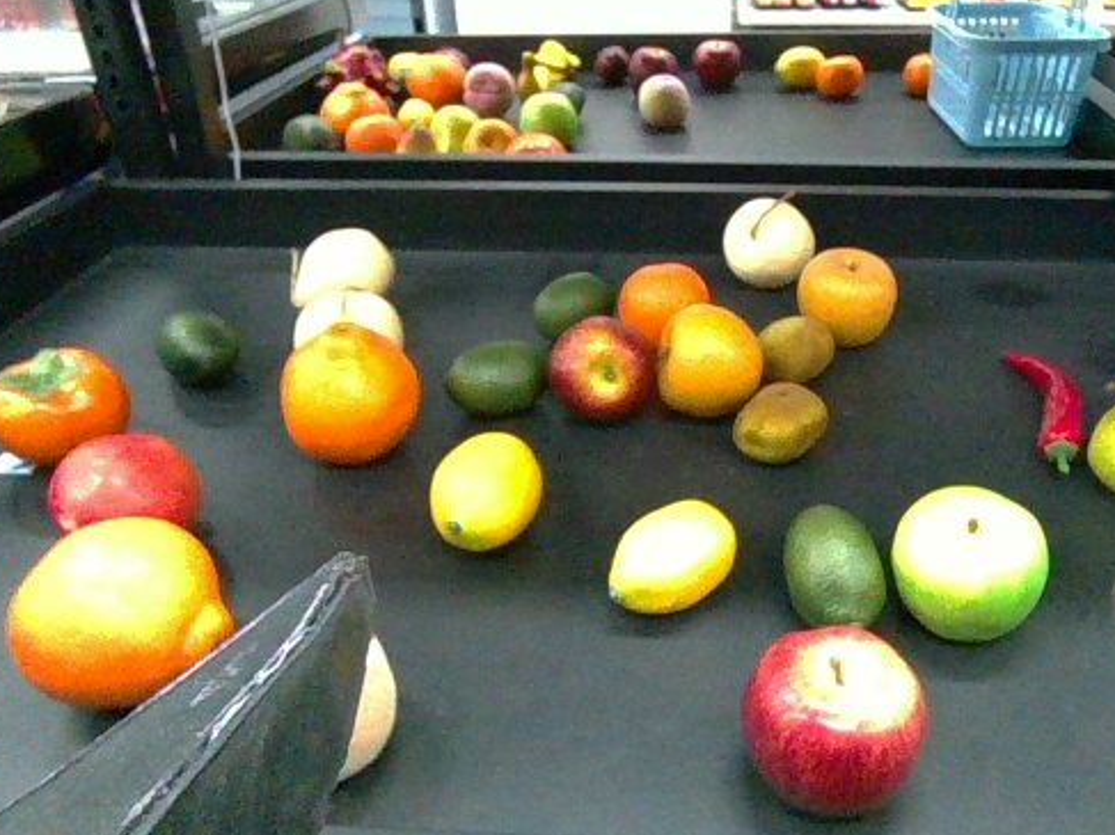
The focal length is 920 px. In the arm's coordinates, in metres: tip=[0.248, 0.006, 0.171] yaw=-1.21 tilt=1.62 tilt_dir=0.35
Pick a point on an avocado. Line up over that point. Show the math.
Avocado: pixel (832, 566)
Where the gripper would land: below the image
Gap right in the image ≈ 0.083 m
Gap up in the image ≈ 0.339 m
Image right, in the arm's axes = (cos(yaw), sin(yaw)) = (cos(-1.21), sin(-1.21)) = (0.353, -0.936)
Image up, in the arm's axes = (-sin(yaw), cos(yaw)) = (0.936, 0.353)
Move = gap right * image right + gap up * image up = 0.083 * (0.353, -0.936) + 0.339 * (0.936, 0.353) = (0.347, 0.042) m
Target = tip + move = (0.248, 0.006) + (0.347, 0.042) = (0.595, 0.048) m
Length of the move = sqrt(0.347^2 + 0.042^2) = 0.350 m
Already lined up (within 0.02 m)? 0.350 >= 0.02, so no
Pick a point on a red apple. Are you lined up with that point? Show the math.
Red apple: pixel (832, 714)
Where the gripper would land: below the image
Gap right in the image ≈ 0.061 m
Gap up in the image ≈ 0.213 m
Image right, in the arm's axes = (cos(yaw), sin(yaw)) = (cos(-1.21), sin(-1.21)) = (0.353, -0.936)
Image up, in the arm's axes = (-sin(yaw), cos(yaw)) = (0.936, 0.353)
Move = gap right * image right + gap up * image up = 0.061 * (0.353, -0.936) + 0.213 * (0.936, 0.353) = (0.221, 0.018) m
Target = tip + move = (0.248, 0.006) + (0.221, 0.018) = (0.469, 0.024) m
Length of the move = sqrt(0.221^2 + 0.018^2) = 0.222 m
Lined up (within 0.02 m)? 0.222 >= 0.02, so no
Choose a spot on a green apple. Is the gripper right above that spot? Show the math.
Green apple: pixel (967, 561)
Where the gripper would land: below the image
Gap right in the image ≈ 0.155 m
Gap up in the image ≈ 0.325 m
Image right, in the arm's axes = (cos(yaw), sin(yaw)) = (cos(-1.21), sin(-1.21)) = (0.353, -0.936)
Image up, in the arm's axes = (-sin(yaw), cos(yaw)) = (0.936, 0.353)
Move = gap right * image right + gap up * image up = 0.155 * (0.353, -0.936) + 0.325 * (0.936, 0.353) = (0.359, -0.030) m
Target = tip + move = (0.248, 0.006) + (0.359, -0.030) = (0.607, -0.024) m
Length of the move = sqrt(0.359^2 + (-0.030)^2) = 0.360 m
Lined up (within 0.02 m)? 0.360 >= 0.02, so no
